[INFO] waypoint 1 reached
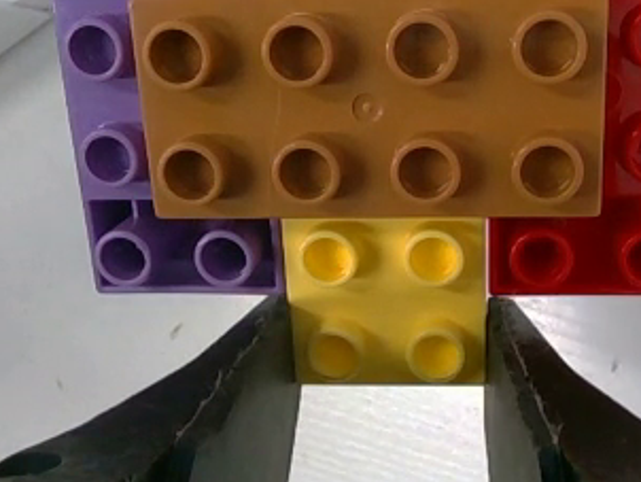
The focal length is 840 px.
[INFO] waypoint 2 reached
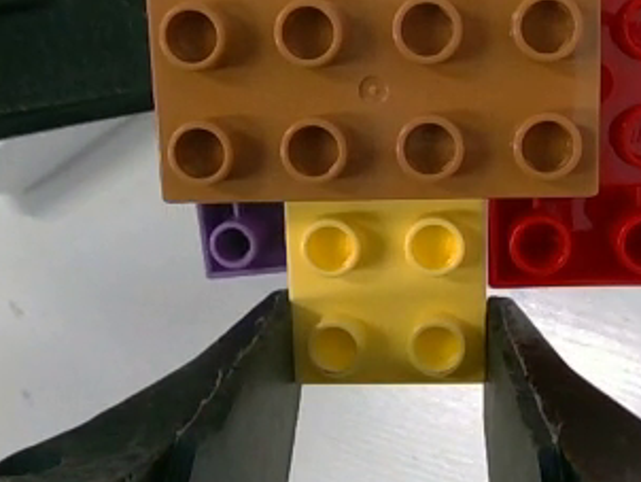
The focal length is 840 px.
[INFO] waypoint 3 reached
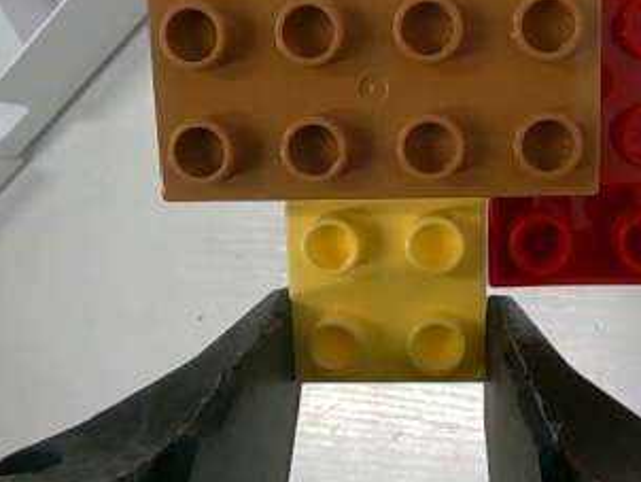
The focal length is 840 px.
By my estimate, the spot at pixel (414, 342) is 132mm from the camera.
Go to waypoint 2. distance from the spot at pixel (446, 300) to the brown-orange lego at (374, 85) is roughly 39mm
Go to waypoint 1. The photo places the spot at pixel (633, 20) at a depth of 107mm.
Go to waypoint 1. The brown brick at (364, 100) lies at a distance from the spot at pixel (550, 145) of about 25mm.
